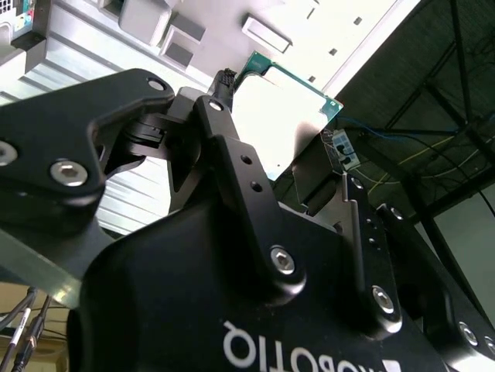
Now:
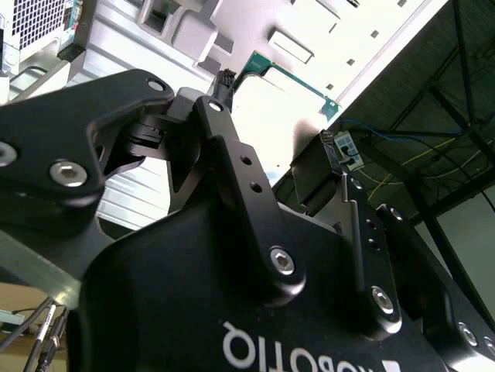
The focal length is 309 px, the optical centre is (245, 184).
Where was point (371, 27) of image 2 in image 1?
[354, 13]
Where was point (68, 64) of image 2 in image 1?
[23, 53]
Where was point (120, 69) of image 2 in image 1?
[86, 59]
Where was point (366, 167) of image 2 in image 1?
[363, 166]
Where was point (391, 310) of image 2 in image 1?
on the gripper
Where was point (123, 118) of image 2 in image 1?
on the gripper
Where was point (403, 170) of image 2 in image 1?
[400, 169]
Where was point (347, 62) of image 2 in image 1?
[329, 52]
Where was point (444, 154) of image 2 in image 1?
[441, 153]
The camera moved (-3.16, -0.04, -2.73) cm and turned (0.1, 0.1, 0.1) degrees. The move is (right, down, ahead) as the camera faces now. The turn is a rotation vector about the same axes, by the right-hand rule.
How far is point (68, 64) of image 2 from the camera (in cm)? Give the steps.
Same point in image 1: (23, 53)
Lens distortion: small
Without the rotation = (23, 53) rotated by (-0.1, -0.1, -0.1) degrees = (22, 54)
Parallax in x = 22 - 68 = -46 px
Pixels from centre = 22 - 245 = -223 px
Depth = (focal length × move right - pixels from centre × move ahead) / parallax = (309 × (-3.16) - (-223) × (-2.73)) / (-46) = (-976.44 - 608.79) / (-46) = -1585.23 / (-46) = 34.5 cm
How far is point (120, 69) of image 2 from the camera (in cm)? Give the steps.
Same point in image 1: (86, 59)
Lens distortion: small
Without the rotation = (86, 59) rotated by (-0.1, -0.1, -0.1) degrees = (85, 60)
Parallax in x = 85 - 120 = -35 px
Pixels from centre = 85 - 245 = -160 px
Depth = (focal length × move right - pixels from centre × move ahead) / parallax = (309 × (-3.16) - (-160) × (-2.73)) / (-35) = (-976.44 - 436.8) / (-35) = -1413.24 / (-35) = 40.4 cm
